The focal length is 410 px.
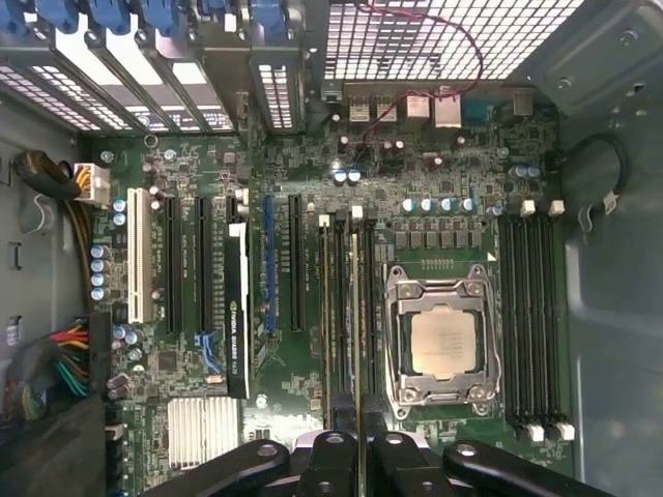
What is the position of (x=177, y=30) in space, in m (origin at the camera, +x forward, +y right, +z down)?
(0.164, -0.061, -0.091)

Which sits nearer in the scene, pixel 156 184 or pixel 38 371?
pixel 38 371

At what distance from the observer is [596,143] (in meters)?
0.249

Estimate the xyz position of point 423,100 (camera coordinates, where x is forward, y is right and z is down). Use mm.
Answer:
(256, 58, -96)

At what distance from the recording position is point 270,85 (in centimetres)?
20.4

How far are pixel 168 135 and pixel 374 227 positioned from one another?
0.152 meters

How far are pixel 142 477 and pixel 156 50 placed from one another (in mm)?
256

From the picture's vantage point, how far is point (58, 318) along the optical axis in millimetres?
242

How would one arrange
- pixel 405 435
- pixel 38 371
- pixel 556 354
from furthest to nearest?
pixel 556 354 → pixel 38 371 → pixel 405 435

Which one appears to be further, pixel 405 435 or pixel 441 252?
pixel 441 252

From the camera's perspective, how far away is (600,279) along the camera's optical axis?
0.846 ft

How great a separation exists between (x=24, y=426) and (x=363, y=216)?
212 mm

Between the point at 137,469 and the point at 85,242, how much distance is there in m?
0.152

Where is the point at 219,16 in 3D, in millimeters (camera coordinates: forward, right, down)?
(167, -45, -98)

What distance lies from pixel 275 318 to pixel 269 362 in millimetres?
30

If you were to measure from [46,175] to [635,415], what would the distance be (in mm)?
349

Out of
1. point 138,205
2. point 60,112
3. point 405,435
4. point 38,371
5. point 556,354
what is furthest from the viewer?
point 556,354

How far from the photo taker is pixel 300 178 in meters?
0.279

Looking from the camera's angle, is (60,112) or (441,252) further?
(441,252)

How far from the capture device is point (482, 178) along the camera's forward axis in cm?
28.5

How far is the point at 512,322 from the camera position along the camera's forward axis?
0.278 m

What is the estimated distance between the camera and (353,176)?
272mm

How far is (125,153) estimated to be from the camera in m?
0.274
